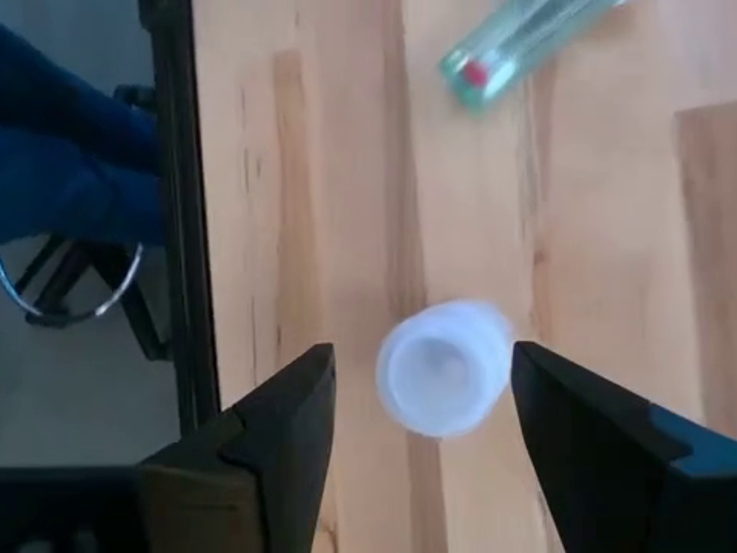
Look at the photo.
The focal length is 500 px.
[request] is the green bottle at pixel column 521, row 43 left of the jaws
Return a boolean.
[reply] false
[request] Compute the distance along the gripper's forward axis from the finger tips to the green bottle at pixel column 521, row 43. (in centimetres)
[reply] 8.8 cm
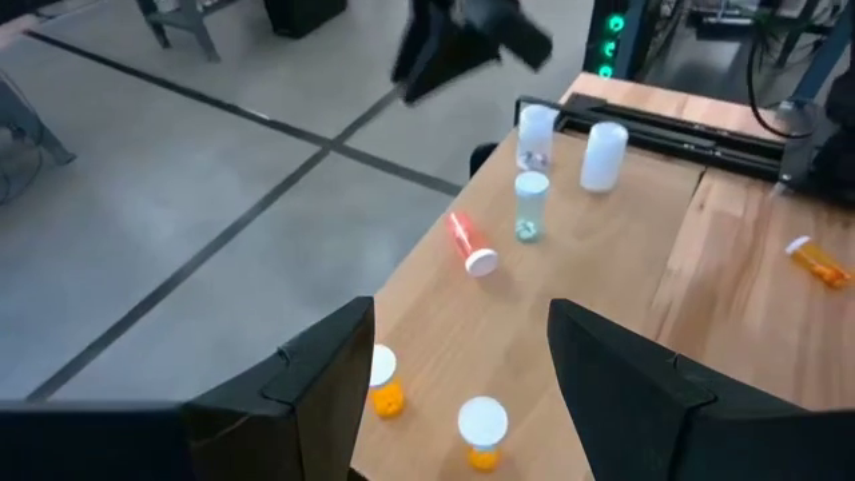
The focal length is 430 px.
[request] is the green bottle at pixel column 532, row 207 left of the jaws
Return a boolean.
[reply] false
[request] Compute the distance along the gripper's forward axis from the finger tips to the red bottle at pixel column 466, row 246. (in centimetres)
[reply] 26.5 cm
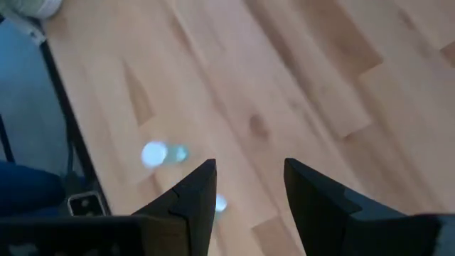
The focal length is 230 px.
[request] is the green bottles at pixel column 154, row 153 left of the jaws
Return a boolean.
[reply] true
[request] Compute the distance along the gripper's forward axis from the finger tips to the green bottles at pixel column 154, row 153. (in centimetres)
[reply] 12.8 cm
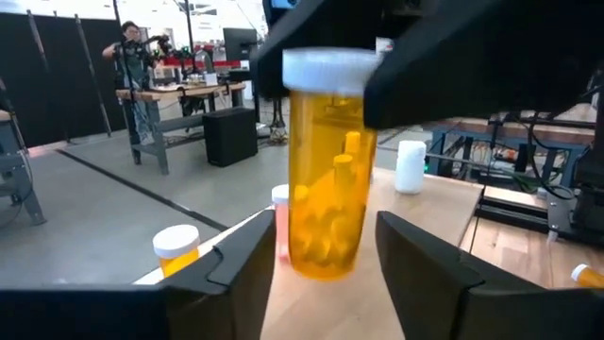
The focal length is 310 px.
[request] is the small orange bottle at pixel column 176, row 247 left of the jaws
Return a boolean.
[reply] true
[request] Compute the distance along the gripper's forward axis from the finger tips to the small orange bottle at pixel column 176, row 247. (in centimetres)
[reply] 5.5 cm
